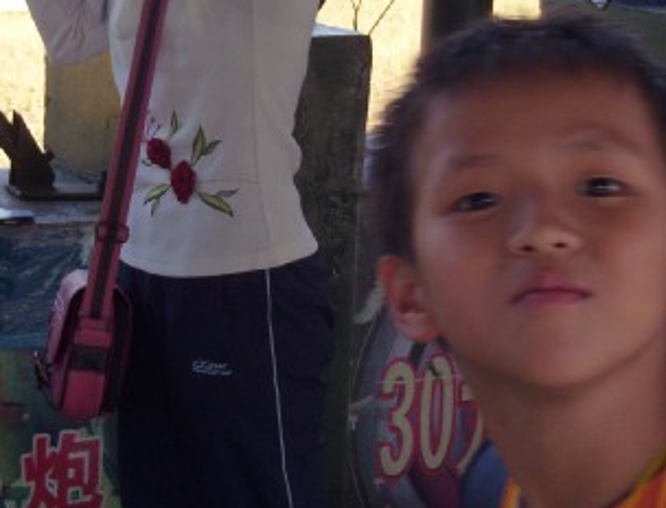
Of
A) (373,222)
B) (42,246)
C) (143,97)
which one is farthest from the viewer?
(42,246)

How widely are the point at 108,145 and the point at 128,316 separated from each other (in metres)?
0.91

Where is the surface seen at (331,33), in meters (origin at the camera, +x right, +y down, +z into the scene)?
(0.00, -0.40, 3.38)

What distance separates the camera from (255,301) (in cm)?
257

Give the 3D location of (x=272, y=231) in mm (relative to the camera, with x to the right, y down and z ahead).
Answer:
(-82, -31, 2561)

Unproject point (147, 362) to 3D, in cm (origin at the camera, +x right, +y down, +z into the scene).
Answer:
(-26, 15, 264)

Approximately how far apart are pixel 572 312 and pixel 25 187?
217 centimetres

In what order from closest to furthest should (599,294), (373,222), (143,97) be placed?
(599,294) < (373,222) < (143,97)

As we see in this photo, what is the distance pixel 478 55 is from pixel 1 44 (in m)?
5.07

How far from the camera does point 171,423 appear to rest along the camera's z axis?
2.68 metres

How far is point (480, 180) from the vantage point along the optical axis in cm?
136

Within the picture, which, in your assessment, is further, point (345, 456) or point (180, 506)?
point (345, 456)

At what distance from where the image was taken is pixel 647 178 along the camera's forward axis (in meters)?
1.38

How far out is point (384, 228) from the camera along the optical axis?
152 centimetres

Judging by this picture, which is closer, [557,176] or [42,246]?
[557,176]

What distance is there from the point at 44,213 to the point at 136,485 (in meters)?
0.71

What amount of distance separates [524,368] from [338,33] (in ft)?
7.00

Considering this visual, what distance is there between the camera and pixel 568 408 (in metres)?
1.34

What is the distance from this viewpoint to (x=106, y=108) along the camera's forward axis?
3.41m

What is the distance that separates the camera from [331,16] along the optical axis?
28.3ft

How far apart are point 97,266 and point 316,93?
0.94 m

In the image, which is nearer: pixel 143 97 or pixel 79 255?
pixel 143 97

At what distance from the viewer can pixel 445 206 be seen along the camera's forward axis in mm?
1372
